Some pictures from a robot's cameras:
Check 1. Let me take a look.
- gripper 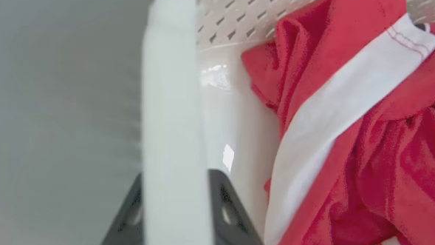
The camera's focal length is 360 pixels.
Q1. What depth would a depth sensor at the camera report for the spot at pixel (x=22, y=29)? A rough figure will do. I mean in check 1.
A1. 20 centimeters

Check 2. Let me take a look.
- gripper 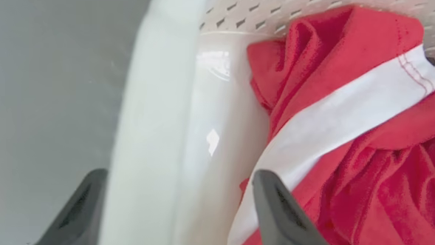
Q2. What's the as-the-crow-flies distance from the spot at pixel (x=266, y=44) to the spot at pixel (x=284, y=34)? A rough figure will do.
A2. 1 centimeter

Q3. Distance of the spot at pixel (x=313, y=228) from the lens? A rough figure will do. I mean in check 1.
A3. 16 centimeters

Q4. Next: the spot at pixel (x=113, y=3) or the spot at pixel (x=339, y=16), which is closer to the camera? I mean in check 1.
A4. the spot at pixel (x=339, y=16)

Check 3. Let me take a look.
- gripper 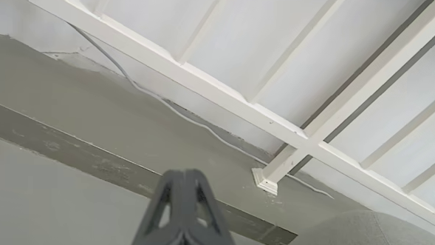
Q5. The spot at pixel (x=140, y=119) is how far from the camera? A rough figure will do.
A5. 86 centimeters

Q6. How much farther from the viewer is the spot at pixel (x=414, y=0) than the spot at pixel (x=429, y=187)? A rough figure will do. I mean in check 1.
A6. 4 centimeters

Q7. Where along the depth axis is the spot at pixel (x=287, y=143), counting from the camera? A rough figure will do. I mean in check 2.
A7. 16 centimeters

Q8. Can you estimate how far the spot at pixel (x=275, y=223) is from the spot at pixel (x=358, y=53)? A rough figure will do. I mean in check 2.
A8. 11 centimeters

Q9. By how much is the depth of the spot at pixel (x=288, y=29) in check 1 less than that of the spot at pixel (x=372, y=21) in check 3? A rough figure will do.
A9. 85 centimeters

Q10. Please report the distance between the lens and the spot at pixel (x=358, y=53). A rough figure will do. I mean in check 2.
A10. 17 centimeters

